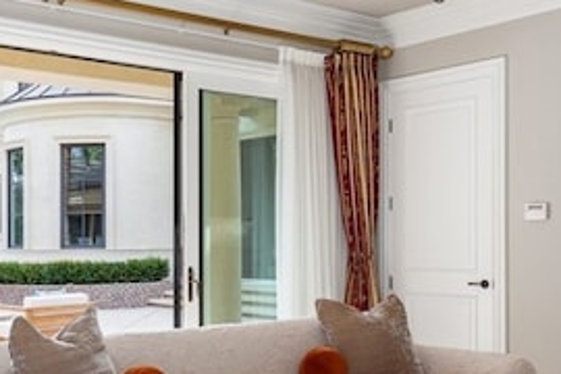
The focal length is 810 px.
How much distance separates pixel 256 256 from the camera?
19.2 ft

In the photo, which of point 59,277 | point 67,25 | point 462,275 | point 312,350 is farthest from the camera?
point 59,277

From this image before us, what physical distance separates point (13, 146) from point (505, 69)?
33.9ft

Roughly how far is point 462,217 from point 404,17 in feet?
5.12

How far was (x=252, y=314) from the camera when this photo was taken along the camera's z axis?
5801mm

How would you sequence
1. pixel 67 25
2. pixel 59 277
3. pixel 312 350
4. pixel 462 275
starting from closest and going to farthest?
pixel 312 350 < pixel 67 25 < pixel 462 275 < pixel 59 277

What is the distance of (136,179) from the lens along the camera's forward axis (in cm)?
1268

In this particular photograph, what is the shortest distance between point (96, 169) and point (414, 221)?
313 inches

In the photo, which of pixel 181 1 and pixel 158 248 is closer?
pixel 181 1

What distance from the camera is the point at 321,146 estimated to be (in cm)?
592

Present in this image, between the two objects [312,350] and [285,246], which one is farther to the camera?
[285,246]

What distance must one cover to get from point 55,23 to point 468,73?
2821 millimetres

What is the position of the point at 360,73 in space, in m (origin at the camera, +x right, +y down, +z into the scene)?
(0.57, -0.82, 6.06)

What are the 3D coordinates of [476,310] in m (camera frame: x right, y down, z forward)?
(1.34, 0.85, 5.61)

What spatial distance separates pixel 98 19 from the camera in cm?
492

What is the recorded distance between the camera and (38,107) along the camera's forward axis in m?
13.2

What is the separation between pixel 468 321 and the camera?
566 centimetres

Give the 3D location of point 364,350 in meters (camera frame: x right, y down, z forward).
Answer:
(0.40, 0.79, 3.90)

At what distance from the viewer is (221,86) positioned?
5628mm

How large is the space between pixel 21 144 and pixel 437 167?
9.47 m

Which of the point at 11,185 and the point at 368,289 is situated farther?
the point at 11,185

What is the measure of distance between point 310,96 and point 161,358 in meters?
2.94

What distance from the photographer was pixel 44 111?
13215 mm
